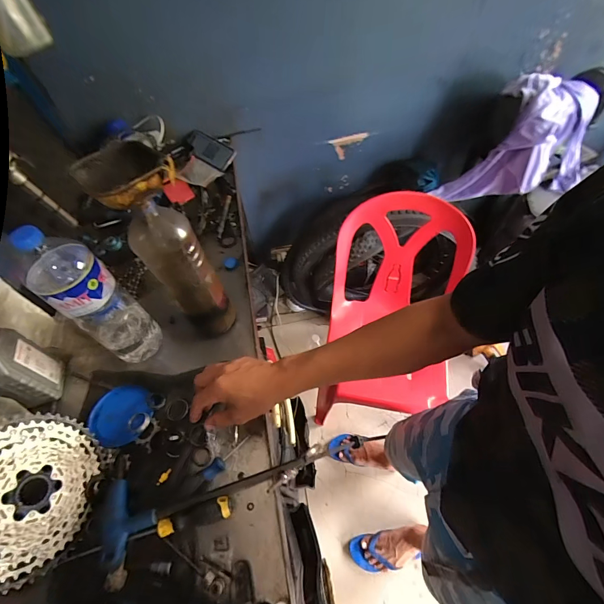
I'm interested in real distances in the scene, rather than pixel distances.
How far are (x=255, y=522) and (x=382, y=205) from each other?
0.81 meters

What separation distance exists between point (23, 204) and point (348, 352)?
2.131 ft

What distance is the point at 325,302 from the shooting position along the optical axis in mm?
1436

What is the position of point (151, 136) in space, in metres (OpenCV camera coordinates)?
(-0.386, -0.426, 0.828)

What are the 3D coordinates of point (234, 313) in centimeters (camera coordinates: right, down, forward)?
(-13.3, 2.0, 64.1)

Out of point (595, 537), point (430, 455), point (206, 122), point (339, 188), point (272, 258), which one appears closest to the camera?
point (595, 537)

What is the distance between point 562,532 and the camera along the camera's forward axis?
22.9 cm

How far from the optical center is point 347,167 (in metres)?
1.18

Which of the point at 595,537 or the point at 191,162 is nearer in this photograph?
the point at 595,537

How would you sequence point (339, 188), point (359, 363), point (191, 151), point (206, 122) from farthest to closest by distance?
point (339, 188) > point (206, 122) > point (191, 151) > point (359, 363)

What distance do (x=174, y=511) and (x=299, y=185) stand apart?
3.453 ft

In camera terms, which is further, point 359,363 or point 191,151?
point 191,151

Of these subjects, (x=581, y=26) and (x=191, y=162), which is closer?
(x=191, y=162)

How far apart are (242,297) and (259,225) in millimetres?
705

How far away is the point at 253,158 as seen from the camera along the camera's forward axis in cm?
107.0

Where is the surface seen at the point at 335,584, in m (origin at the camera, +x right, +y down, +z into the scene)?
(0.110, 0.916, 1.075)

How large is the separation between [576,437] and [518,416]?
0.285 feet

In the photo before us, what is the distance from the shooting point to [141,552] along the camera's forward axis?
1.516ft

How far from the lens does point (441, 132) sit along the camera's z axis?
1.07 metres

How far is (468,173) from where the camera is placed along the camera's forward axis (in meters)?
1.06

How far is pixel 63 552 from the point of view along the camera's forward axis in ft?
1.45

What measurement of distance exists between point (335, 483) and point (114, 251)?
1.07 meters

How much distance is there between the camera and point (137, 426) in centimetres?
54.4
